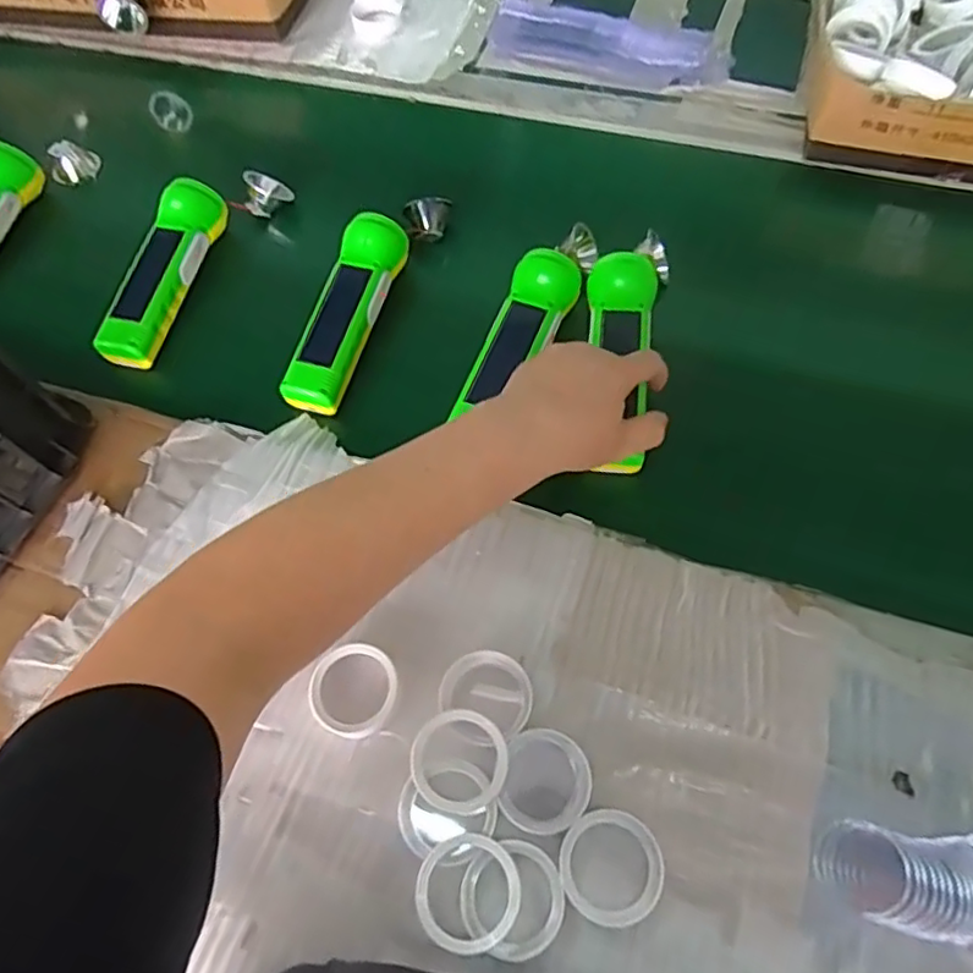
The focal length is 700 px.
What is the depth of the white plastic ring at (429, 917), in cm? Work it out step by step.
Opposite edges: (466, 833), (466, 956)
True span ≈ 6.3 cm
Span in pixels = 956 - 833 = 123 px
Depth = focal length · true span / span in pixels = 700 · 6.3 / 123 = 35.9 cm
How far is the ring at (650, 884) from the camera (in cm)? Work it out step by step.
Opposite edges: (613, 808), (613, 929)
True span ≈ 6.5 cm
Span in pixels = 929 - 808 = 121 px
Depth = focal length · true span / span in pixels = 700 · 6.5 / 121 = 37.6 cm
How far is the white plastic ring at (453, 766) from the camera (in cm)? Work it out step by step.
Opposite edges: (458, 708), (458, 816)
True span ≈ 6.0 cm
Span in pixels = 816 - 708 = 108 px
Depth = focal length · true span / span in pixels = 700 · 6.0 / 108 = 38.9 cm
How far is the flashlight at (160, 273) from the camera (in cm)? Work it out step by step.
Opposite edges: (206, 185), (116, 365)
True span ≈ 16.5 cm
Span in pixels = √((206 - 116)² + (365 - 185)²) = 201 px
Depth = focal length · true span / span in pixels = 700 · 16.5 / 201 = 57.5 cm
